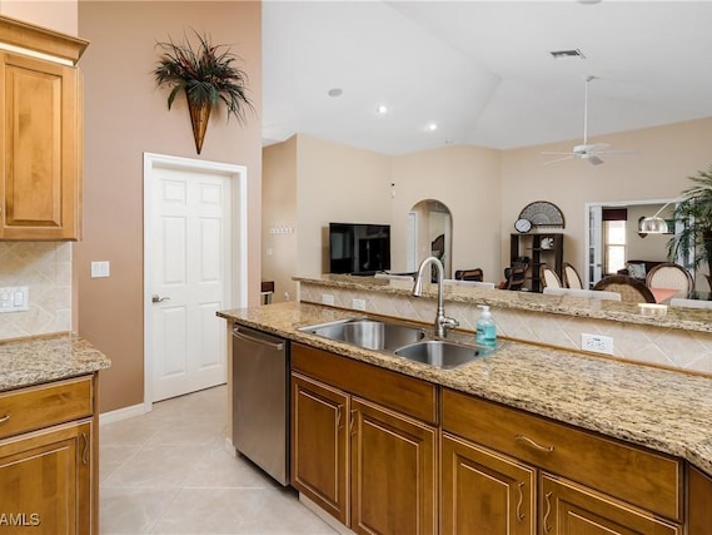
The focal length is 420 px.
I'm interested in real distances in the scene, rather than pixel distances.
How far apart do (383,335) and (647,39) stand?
3668 millimetres

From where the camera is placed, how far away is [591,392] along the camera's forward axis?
4.46ft

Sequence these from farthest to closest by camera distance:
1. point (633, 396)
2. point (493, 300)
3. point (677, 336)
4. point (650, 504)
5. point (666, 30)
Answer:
point (666, 30)
point (493, 300)
point (677, 336)
point (633, 396)
point (650, 504)

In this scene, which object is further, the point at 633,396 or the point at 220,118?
the point at 220,118

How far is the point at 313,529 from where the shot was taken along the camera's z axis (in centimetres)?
209

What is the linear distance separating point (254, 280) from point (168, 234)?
34.1 inches

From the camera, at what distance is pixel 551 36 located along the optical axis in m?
4.15

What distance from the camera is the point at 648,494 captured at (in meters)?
1.10

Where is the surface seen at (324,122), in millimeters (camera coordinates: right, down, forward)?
(-482, -2237, 6458)

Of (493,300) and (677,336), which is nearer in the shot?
(677,336)

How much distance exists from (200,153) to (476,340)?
9.40 ft

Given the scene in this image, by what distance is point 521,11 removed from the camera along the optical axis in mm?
3805

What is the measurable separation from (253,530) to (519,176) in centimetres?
762

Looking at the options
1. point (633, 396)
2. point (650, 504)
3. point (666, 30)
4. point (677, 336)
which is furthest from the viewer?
point (666, 30)

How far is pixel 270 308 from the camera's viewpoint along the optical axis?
114 inches

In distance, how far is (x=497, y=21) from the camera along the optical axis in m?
4.16

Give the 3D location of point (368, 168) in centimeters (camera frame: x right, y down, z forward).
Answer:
(23, -184, 780)

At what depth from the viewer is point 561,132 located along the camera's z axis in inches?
284

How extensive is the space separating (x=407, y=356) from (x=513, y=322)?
53cm

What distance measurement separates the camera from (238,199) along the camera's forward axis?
3.93 meters

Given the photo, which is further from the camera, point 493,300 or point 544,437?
point 493,300

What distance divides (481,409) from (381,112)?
573 centimetres

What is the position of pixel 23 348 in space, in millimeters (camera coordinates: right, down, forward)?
(-1500, 366, 1883)
